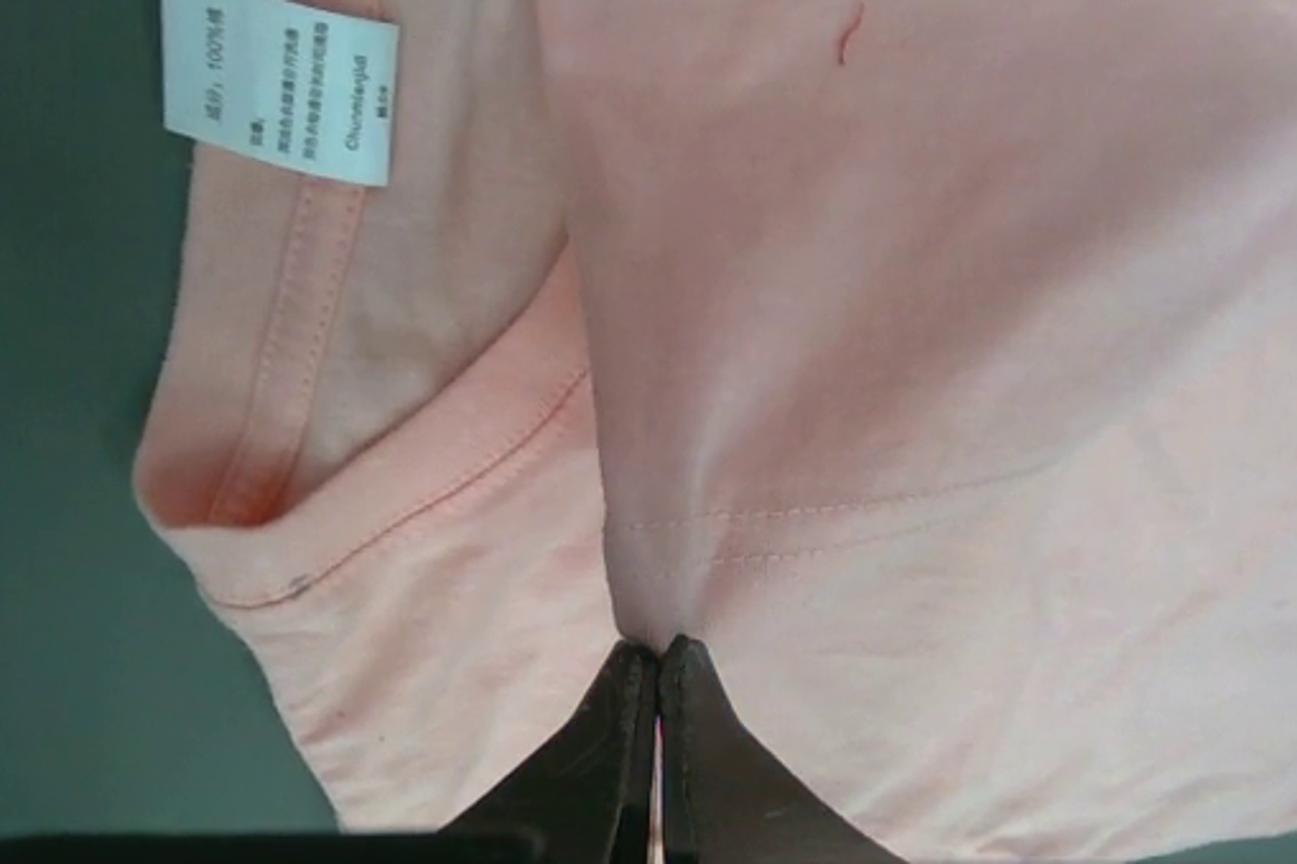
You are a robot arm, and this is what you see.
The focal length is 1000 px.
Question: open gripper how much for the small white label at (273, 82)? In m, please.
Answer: about 0.024 m

